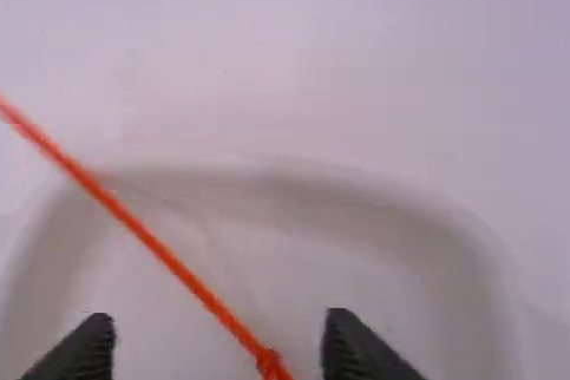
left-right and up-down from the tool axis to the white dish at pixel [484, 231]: 0.12 m to the right; 0.04 m down
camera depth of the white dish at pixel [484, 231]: 0.20 m
